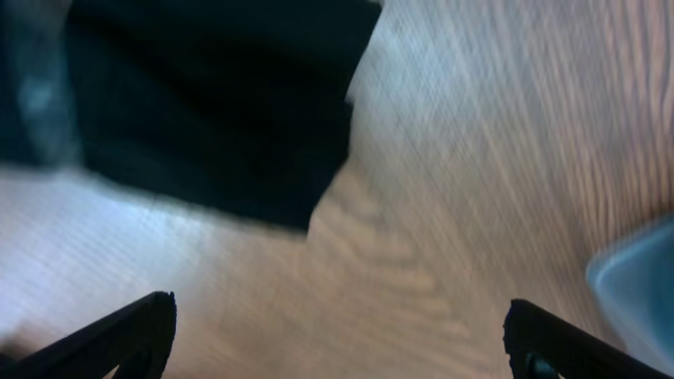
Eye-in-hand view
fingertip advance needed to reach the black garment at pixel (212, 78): 5.2 centimetres
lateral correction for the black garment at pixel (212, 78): left
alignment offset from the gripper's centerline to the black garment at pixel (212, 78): 4.3 centimetres left; 5.5 centimetres up
